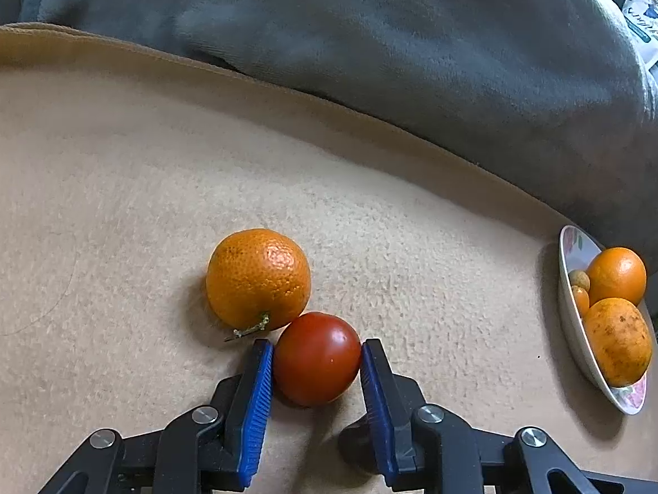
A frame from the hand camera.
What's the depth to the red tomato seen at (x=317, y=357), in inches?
4.3 inches
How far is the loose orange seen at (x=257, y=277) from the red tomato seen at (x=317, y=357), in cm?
3.2 centimetres
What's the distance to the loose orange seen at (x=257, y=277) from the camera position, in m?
0.105 metres
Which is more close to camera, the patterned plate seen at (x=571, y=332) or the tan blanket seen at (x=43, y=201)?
the tan blanket
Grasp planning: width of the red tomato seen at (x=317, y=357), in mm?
30 millimetres
